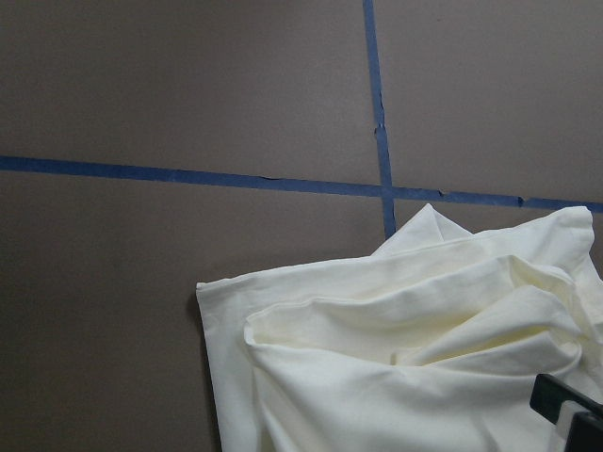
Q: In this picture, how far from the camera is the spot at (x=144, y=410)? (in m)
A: about 0.266 meters
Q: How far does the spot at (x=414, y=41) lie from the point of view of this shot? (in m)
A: about 0.410 meters
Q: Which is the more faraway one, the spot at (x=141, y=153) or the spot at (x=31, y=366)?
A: the spot at (x=141, y=153)
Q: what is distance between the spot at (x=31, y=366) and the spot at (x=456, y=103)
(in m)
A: about 0.387 meters
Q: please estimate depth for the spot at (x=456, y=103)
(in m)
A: about 0.401 meters
